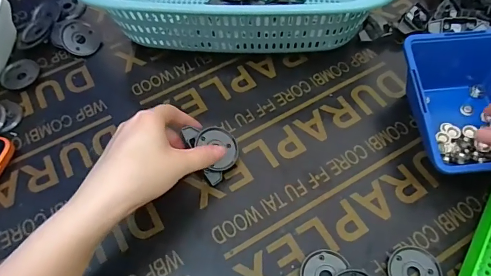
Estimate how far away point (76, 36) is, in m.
0.443
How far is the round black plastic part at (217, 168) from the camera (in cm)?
36.3
